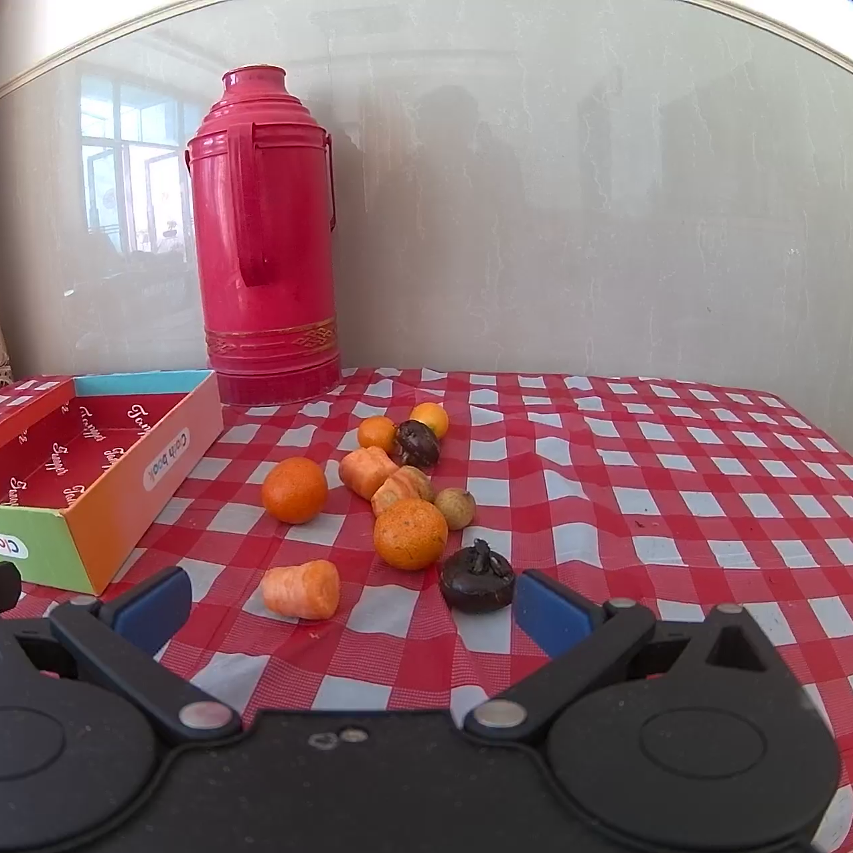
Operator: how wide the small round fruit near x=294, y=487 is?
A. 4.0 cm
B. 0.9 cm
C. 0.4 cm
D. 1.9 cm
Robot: A. 4.0 cm
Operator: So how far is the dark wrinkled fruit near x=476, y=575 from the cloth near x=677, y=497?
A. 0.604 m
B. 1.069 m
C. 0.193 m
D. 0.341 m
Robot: C. 0.193 m
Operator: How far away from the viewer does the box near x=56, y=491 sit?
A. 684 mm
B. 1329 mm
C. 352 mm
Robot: C. 352 mm
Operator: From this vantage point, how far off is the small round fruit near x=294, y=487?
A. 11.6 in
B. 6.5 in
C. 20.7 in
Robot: A. 11.6 in
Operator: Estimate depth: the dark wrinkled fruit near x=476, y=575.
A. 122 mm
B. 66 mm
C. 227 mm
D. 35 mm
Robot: C. 227 mm
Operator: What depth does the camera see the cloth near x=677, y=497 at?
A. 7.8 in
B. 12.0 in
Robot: B. 12.0 in
